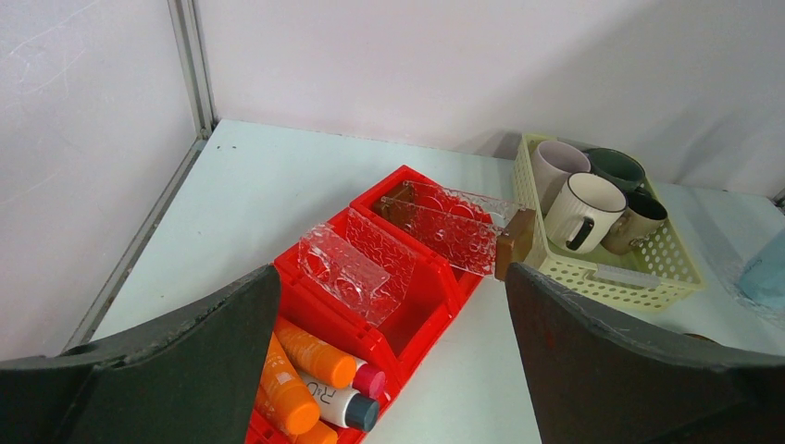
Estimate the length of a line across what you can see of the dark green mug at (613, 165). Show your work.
Physical span: about 9.9 cm
Opposite edges: (586, 150), (641, 182)
Span in pixels = sqrt((641 - 586)^2 + (182 - 150)^2) = 64 px
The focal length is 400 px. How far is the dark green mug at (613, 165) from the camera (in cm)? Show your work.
Distance = focal length * physical span / span in pixels = 400 * 9.9 / 64 = 61.9 cm
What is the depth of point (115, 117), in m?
0.480
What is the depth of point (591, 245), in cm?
58.8
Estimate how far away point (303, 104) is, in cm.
70.3
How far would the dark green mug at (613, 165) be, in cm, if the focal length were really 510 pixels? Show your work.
Distance = focal length * physical span / span in pixels = 510 * 9.9 / 64 = 78.9 cm
